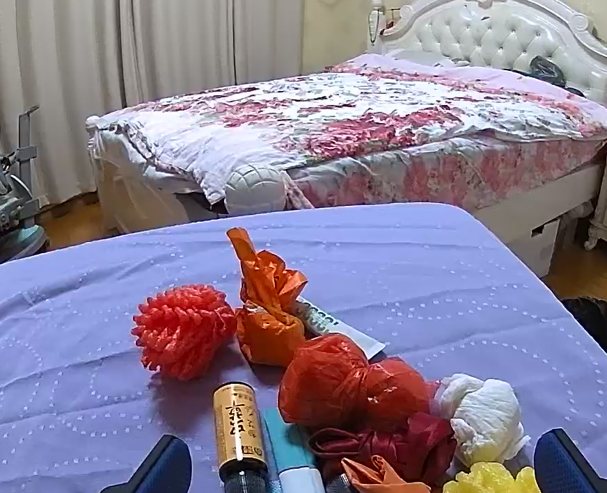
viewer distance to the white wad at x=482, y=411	0.167 m
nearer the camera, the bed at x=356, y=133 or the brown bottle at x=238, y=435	the brown bottle
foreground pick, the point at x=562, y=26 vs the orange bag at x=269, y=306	the orange bag at x=269, y=306
